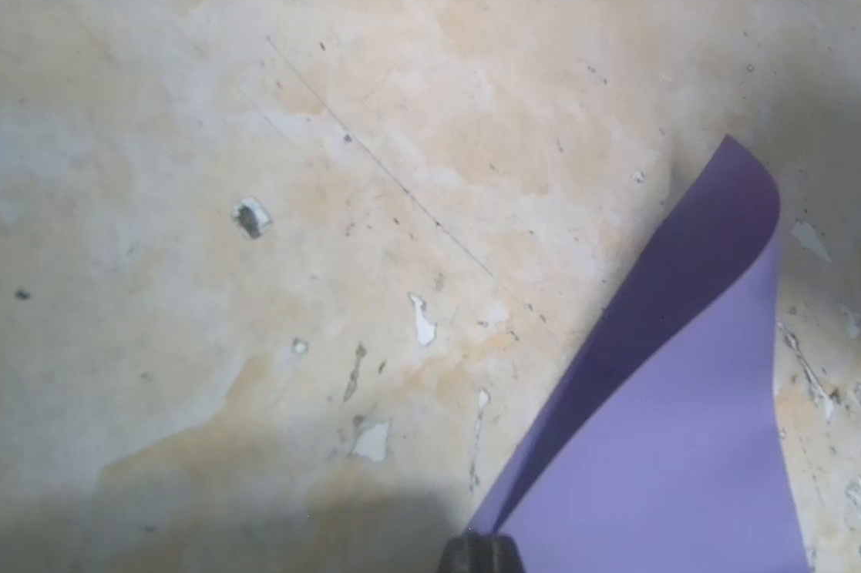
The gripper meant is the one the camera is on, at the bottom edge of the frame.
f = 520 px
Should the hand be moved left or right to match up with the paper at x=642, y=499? Right
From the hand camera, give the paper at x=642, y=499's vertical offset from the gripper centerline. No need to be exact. 5 mm up
